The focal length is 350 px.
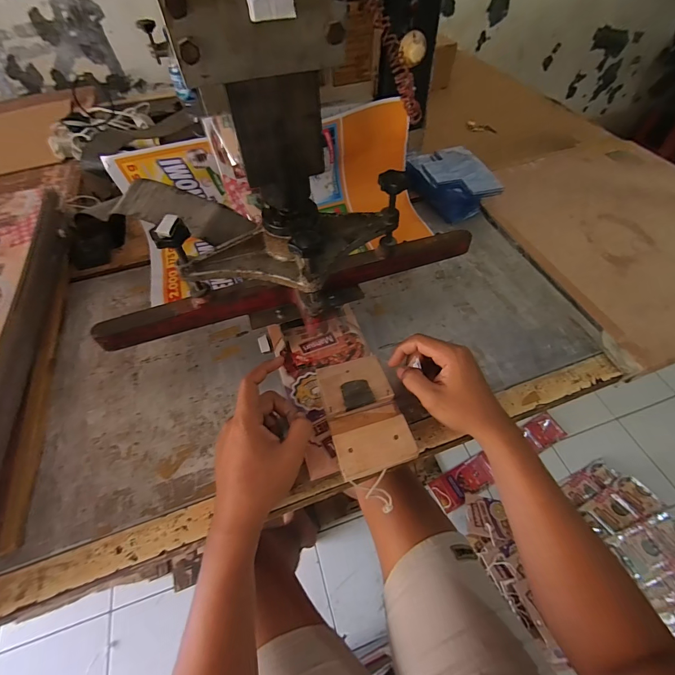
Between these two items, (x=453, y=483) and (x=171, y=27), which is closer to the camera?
(x=171, y=27)

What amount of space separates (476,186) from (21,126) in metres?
1.151

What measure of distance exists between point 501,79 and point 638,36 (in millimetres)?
1604

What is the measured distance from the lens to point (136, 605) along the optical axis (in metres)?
1.073

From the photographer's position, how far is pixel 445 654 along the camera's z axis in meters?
0.441

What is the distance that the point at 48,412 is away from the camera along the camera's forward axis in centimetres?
43.5

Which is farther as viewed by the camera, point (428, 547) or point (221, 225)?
point (428, 547)

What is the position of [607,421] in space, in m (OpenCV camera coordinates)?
(1.071, 0.333, 1.369)

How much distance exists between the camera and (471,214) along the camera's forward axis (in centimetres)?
63.0

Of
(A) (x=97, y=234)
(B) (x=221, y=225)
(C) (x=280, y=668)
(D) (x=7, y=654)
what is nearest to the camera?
(B) (x=221, y=225)

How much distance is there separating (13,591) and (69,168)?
2.655 ft

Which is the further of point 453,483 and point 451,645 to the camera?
point 453,483

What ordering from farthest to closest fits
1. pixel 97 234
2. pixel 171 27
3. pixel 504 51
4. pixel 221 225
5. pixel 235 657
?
pixel 504 51, pixel 97 234, pixel 221 225, pixel 235 657, pixel 171 27

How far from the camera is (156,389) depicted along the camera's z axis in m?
0.453

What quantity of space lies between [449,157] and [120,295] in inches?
25.05

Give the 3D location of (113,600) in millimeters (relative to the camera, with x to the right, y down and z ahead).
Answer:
(-666, 783, 1083)

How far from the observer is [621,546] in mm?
1023

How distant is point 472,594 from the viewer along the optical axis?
474 millimetres

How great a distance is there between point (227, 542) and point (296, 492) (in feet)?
0.276

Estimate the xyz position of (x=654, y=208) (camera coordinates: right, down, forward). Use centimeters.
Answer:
(58.1, -23.7, 62.2)

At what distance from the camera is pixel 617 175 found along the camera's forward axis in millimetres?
688

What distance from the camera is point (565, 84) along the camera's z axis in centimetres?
188.0

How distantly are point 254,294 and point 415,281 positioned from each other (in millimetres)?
254
